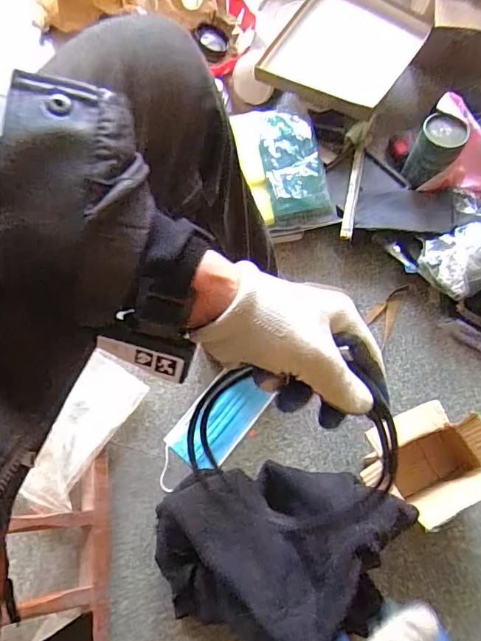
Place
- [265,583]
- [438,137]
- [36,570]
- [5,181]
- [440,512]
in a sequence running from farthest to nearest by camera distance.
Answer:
1. [438,137]
2. [36,570]
3. [440,512]
4. [265,583]
5. [5,181]

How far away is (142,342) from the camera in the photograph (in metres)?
0.315

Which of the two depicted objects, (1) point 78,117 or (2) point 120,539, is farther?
(2) point 120,539

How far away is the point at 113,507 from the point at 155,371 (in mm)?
439

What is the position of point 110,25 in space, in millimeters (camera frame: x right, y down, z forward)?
(-91, -206, 320)

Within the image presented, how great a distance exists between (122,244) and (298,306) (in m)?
0.113

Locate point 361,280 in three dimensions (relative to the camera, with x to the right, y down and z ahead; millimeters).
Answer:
(200, -66, 764)

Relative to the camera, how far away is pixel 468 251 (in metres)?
0.715

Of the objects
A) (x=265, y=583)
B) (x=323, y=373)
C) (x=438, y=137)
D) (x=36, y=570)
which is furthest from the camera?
(x=438, y=137)

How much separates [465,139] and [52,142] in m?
0.666

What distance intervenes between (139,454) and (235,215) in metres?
0.393

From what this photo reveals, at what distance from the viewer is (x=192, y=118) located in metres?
0.343

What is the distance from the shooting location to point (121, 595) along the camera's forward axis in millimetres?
635

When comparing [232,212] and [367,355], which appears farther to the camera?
[232,212]

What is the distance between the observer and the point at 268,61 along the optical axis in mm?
807

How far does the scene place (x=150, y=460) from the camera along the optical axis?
0.691 meters

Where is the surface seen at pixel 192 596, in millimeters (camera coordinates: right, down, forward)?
(-63, 359, 604)

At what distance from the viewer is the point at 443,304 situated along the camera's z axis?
29.39 inches

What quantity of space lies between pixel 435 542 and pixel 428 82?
2.677 ft

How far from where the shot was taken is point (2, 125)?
0.794ft

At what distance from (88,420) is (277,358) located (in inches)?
19.33

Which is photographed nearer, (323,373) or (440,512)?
(323,373)

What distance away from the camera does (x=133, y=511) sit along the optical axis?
669 mm
